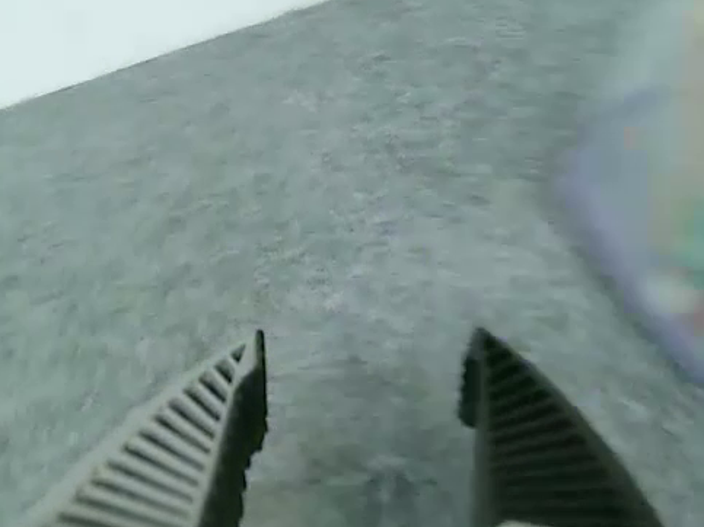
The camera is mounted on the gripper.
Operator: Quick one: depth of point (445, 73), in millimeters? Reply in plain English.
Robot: Looking through the camera, point (445, 73) is about 453 mm away.
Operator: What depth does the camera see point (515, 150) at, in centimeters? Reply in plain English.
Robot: The distance from the camera to point (515, 150) is 40.0 cm.
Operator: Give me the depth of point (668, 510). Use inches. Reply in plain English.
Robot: The camera is separated from point (668, 510) by 10.5 in.
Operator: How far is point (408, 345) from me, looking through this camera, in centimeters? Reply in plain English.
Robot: Measured from the camera, point (408, 345) is 31.7 cm away.
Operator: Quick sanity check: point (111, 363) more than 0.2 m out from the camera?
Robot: yes
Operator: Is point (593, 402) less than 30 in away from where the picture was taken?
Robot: yes
